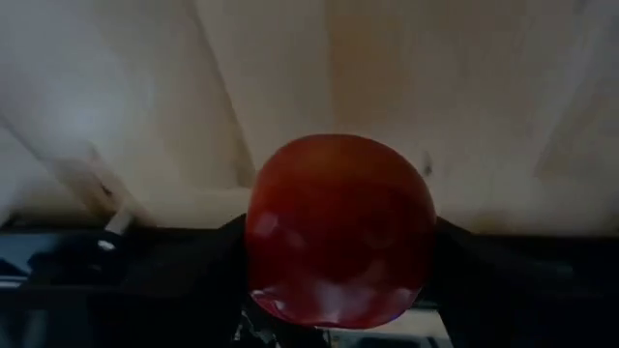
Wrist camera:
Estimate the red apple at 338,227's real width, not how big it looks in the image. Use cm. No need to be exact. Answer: ~5 cm
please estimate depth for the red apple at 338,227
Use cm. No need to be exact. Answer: ~8 cm
